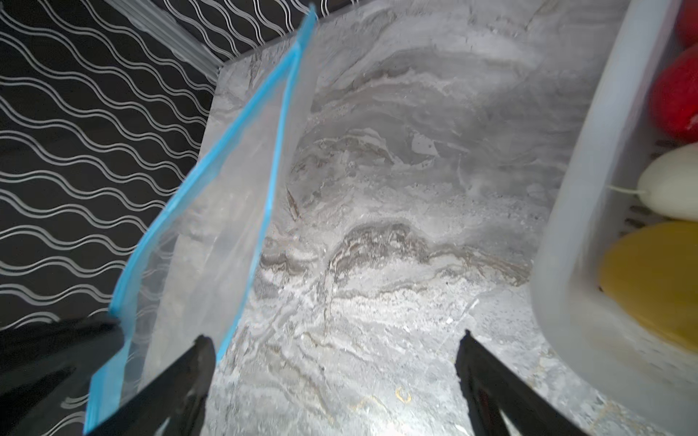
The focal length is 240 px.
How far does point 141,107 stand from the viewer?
19.41 inches

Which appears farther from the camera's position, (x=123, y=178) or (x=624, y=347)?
(x=123, y=178)

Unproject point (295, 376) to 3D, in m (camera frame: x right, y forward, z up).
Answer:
(-0.048, 0.287, -0.183)

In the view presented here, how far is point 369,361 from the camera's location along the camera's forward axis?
0.814 ft

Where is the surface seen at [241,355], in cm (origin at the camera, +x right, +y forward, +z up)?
(-13.1, 33.6, -18.6)

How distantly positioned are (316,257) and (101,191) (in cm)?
43.3

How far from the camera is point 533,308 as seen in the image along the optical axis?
0.19m

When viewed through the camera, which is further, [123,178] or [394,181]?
[123,178]

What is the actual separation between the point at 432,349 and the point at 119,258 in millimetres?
561

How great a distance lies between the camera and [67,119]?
0.41m

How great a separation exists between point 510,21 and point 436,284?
0.859 feet

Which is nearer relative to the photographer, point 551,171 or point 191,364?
point 191,364

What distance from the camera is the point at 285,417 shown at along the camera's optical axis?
0.28 meters

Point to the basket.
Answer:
(588,189)

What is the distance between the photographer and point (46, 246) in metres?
0.39

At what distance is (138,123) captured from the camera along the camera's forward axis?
1.604ft

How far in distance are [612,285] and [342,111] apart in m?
0.31

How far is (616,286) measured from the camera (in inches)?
6.48

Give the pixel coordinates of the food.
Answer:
[657, 279]
